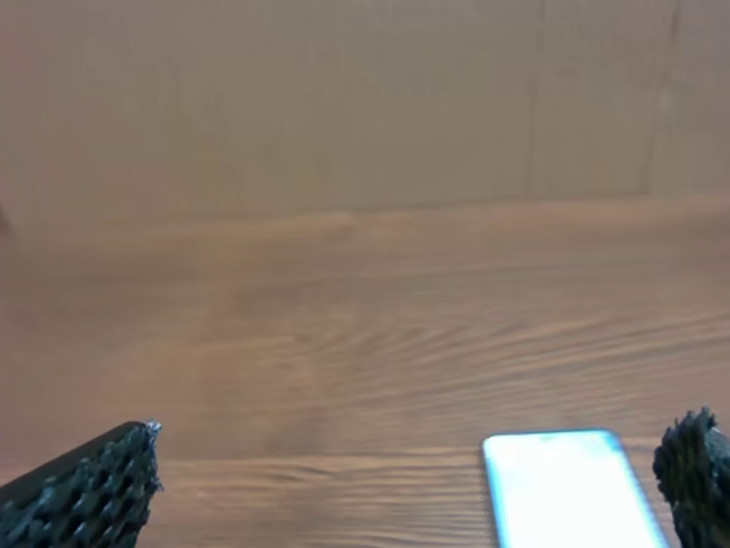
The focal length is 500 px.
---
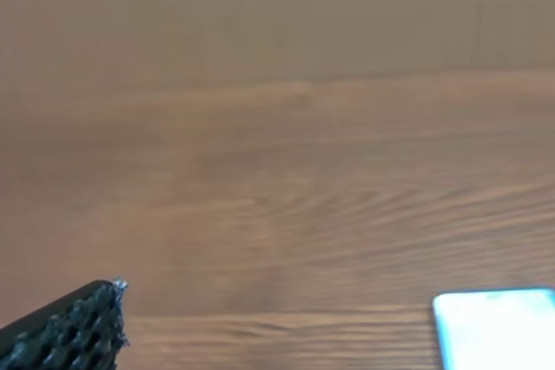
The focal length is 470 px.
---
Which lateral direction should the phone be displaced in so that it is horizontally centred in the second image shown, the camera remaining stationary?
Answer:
Left
